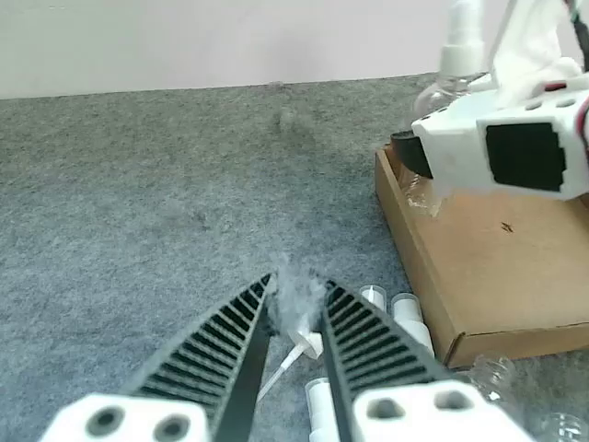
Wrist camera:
Depth ordering question: the surface at [24, 420] in front of the surface at [39, 203] relative to the camera?

yes

For my depth test, please say which of the surface at [461, 348] and the surface at [63, 285] is the farther object.

the surface at [63, 285]

dist the surface at [39, 203] to the surface at [270, 366]? A rough figure will do.

243mm

Tell me the distance between the camera and the surface at [270, 366]. A rough figure will do.

243mm

What's the range from the camera to the surface at [31, 278]? A rough figure will do.

295mm

how far is it the surface at [518, 331] to the surface at [31, 278]
A rough figure will do.

311mm

Please tell me the depth of the surface at [518, 331] as seen from the camera. A rough figure will do.

212mm

